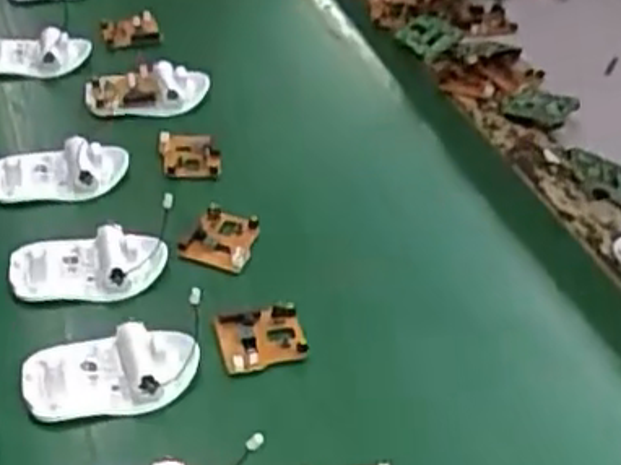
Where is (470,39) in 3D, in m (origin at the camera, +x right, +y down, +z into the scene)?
(0.144, -0.174, 0.908)

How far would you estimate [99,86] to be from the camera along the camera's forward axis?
82.4cm

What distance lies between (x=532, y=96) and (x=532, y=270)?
203 millimetres

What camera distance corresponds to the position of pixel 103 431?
1.848 ft

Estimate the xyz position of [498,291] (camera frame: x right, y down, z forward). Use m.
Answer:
(0.119, 0.037, 0.649)

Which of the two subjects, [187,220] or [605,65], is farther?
[605,65]

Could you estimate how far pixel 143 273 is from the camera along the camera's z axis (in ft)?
2.100

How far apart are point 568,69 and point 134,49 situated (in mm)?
384

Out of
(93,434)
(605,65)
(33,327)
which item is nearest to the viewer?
(93,434)

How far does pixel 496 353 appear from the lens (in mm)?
599

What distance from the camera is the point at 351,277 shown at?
0.671 meters

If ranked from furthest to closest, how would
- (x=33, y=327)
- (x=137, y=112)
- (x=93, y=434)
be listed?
1. (x=137, y=112)
2. (x=33, y=327)
3. (x=93, y=434)

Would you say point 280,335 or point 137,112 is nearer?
point 280,335

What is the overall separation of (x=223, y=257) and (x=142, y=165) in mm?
127

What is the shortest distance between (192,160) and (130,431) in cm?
25.6

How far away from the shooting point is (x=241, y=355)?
59.4cm

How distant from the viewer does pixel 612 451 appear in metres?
0.557

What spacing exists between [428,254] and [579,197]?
0.426 ft

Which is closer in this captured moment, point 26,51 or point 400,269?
point 400,269

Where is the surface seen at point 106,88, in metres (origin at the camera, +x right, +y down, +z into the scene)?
(-0.170, -0.120, 0.824)

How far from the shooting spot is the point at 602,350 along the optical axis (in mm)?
619

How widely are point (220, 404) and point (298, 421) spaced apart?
51 mm

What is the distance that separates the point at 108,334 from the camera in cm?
60.7
